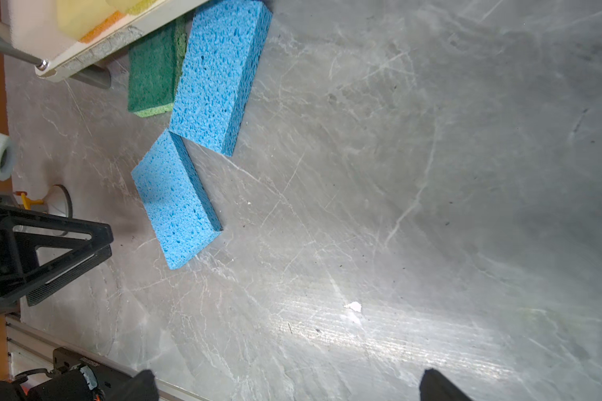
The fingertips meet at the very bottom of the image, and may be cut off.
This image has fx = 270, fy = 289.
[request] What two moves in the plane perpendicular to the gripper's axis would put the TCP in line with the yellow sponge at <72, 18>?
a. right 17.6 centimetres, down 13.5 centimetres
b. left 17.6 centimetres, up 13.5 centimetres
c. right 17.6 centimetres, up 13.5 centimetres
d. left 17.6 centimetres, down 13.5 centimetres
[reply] b
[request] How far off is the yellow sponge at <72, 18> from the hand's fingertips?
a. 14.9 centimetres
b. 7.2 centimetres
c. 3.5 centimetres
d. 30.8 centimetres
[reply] d
